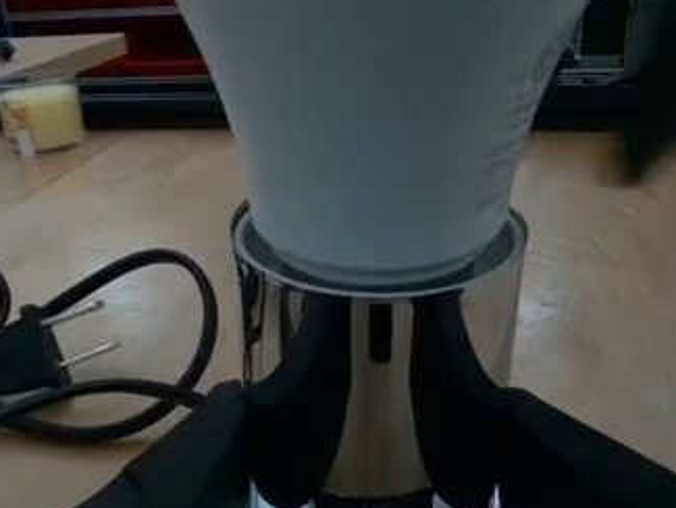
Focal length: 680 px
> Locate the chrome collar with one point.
(369, 371)
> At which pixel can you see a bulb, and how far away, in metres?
Can't see any bulb.
